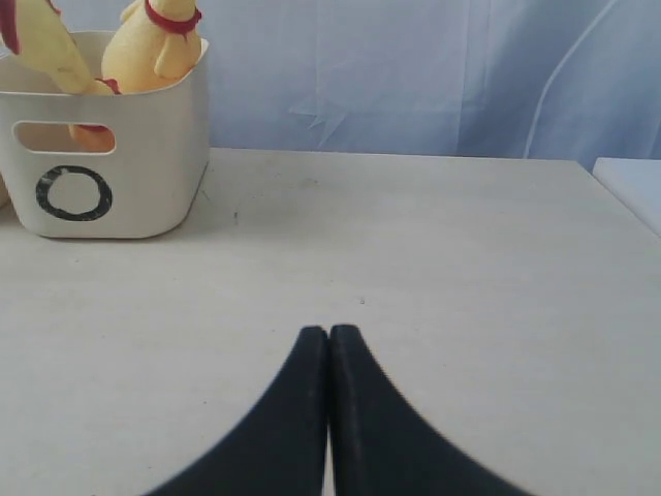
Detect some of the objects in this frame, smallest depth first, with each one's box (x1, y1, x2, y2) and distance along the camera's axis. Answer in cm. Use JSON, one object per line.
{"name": "yellow plush toy", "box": [0, 0, 118, 152], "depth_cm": 31.7}
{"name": "beige plastic basket", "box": [0, 32, 210, 239], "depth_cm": 45.8}
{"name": "yellow plush toy", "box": [102, 0, 201, 93], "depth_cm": 46.5}

